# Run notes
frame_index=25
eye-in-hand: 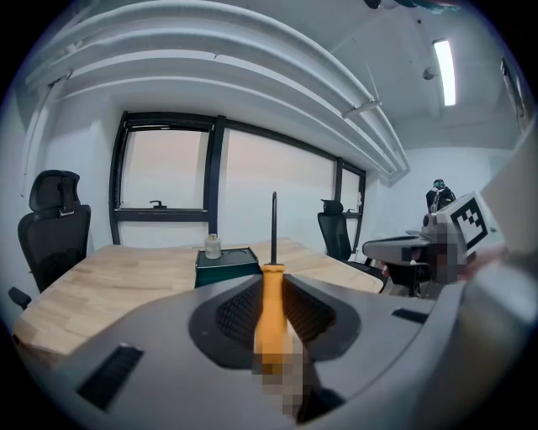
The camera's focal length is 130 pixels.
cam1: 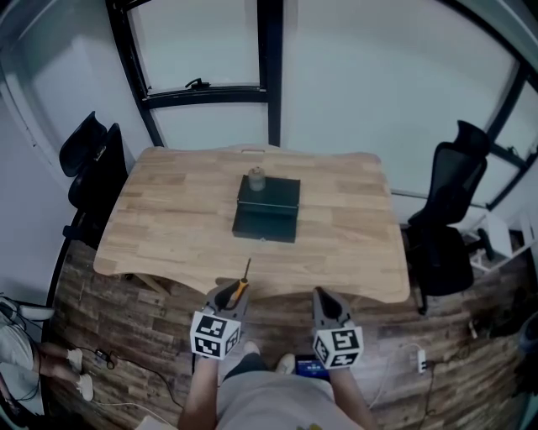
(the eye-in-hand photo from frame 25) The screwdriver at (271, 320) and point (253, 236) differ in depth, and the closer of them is the screwdriver at (271, 320).
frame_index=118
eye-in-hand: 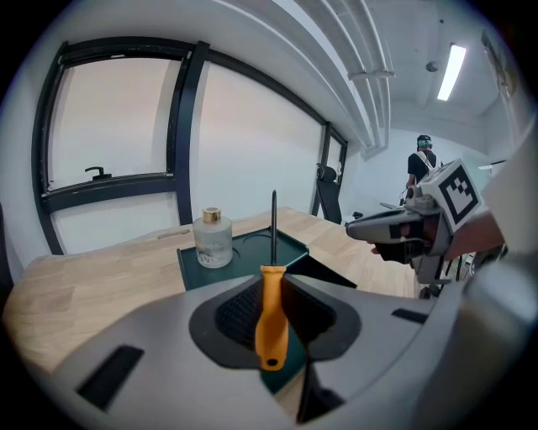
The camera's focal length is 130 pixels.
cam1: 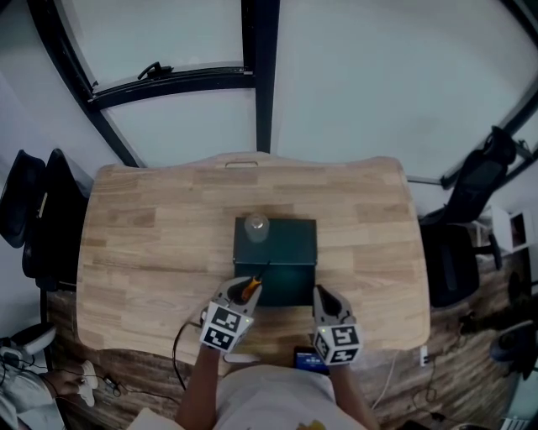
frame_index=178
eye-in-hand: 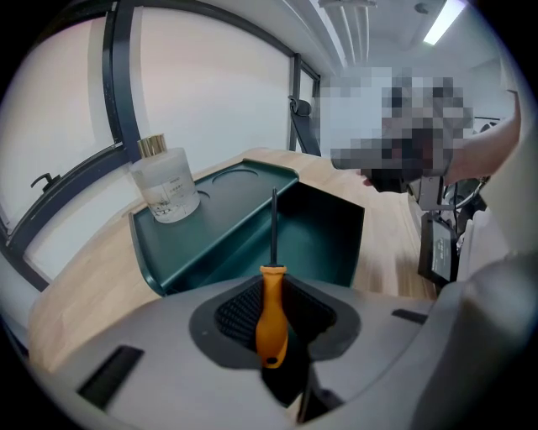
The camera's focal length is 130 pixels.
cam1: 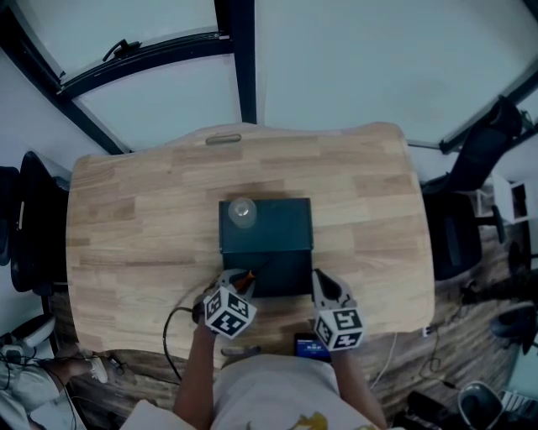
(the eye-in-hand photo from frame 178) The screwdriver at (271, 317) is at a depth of 9.8 cm.
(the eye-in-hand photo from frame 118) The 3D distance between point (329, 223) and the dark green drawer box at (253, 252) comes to 52.6 cm.
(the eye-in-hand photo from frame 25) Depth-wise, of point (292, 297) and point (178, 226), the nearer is point (292, 297).
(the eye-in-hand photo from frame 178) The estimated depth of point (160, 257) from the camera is 9.3 cm.
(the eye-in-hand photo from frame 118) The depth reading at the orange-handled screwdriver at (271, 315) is 10.0 cm.
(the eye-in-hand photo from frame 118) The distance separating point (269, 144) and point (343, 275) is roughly 104.5 cm.
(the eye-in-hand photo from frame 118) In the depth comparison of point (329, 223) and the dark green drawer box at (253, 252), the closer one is the dark green drawer box at (253, 252).
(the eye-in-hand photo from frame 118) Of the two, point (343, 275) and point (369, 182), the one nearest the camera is point (343, 275).
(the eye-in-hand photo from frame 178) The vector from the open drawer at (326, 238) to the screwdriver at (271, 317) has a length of 13.9 cm.
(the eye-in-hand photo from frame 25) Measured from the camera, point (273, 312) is 9.7 cm away.
